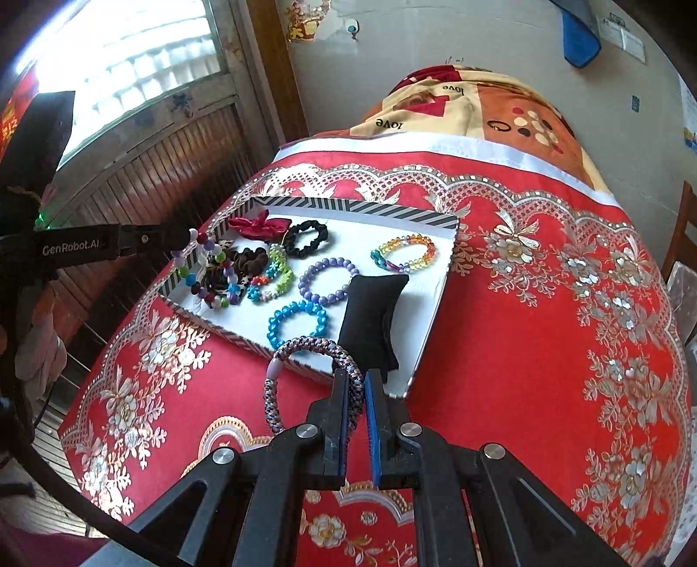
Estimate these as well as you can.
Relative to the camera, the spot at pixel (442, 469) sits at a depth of 0.060 m.
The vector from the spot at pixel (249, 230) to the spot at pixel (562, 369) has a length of 0.398 m.
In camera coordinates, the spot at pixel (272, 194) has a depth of 0.461 m.
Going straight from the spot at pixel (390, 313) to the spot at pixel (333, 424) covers 0.156 m.
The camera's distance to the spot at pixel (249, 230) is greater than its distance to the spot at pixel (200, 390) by 0.095 m.
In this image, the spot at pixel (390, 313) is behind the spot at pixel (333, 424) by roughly 0.147 m.
